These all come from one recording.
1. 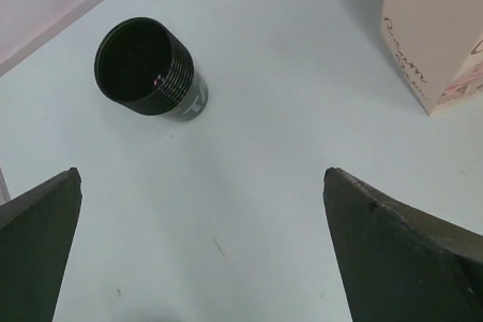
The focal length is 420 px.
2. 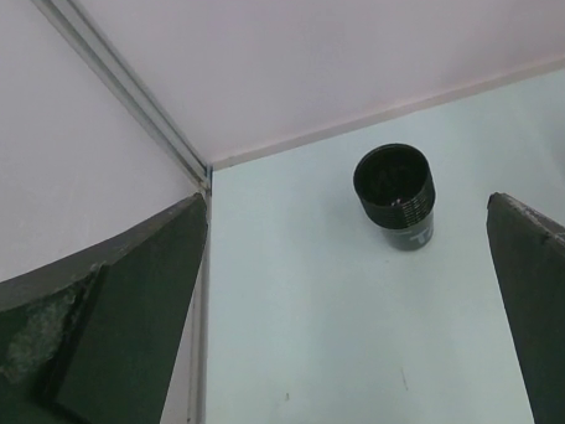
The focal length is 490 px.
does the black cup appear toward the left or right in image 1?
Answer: left
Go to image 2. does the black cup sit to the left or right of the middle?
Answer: right
